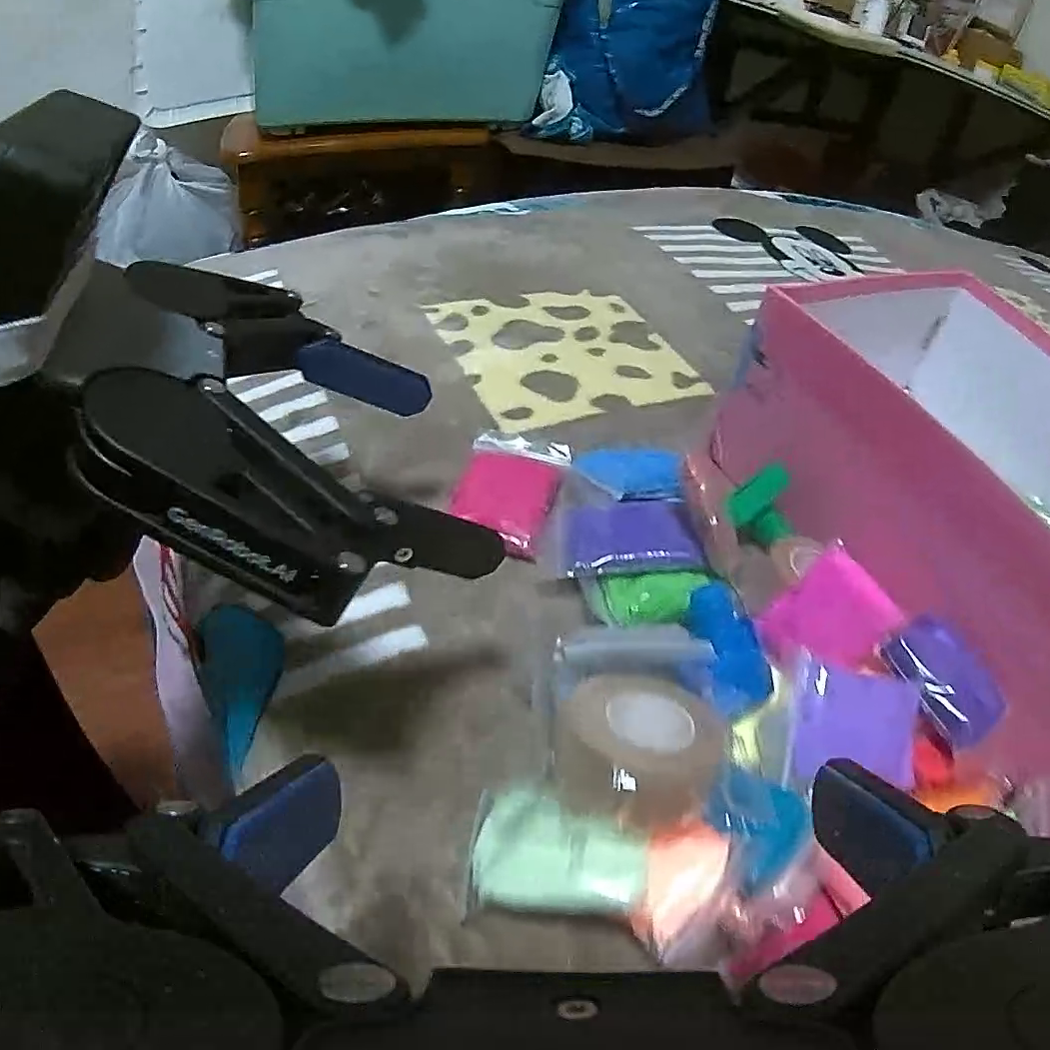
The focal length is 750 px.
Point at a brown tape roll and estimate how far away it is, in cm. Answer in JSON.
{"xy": [637, 749], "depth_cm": 21.2}
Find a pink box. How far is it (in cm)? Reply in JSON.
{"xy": [915, 411], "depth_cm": 27.0}
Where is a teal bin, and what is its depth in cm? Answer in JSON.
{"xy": [450, 37], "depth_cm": 83.5}
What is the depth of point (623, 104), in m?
1.012
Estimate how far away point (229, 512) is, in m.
0.164
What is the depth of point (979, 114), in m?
1.466
